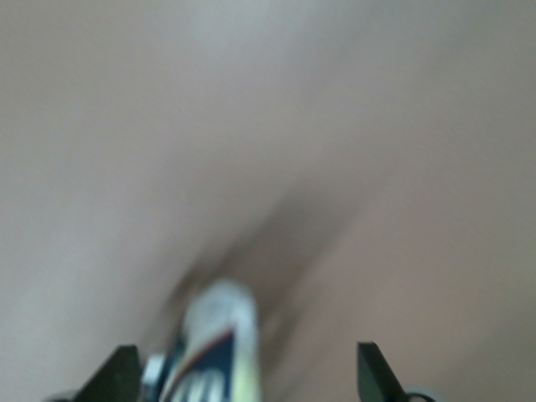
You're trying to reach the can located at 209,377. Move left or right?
Going by the photo, left.

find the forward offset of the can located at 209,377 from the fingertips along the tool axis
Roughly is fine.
116 millimeters from the fingertips.

